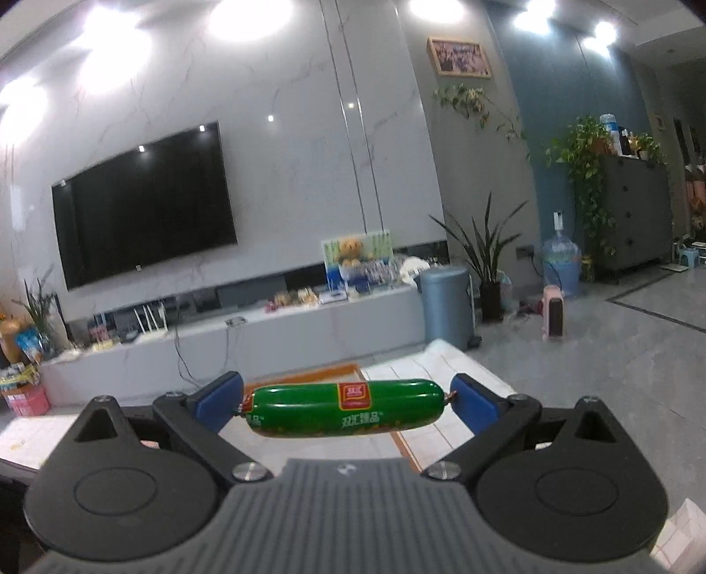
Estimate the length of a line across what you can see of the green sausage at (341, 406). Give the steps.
Physical size ≈ 1.9 cm
Edges: (341, 382), (343, 435)
Size in pixels = √((343 - 341)² + (435 - 382)²) = 53 px
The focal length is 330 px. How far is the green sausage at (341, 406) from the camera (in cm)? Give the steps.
Depth = focal length · physical size / size in pixels = 330 · 1.9 / 53 = 11.8 cm
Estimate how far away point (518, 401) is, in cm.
8.5
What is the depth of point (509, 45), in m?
1.66
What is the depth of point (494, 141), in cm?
178.7
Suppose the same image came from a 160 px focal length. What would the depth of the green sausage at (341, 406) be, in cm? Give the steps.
Depth = focal length · physical size / size in pixels = 160 · 1.9 / 53 = 5.7 cm
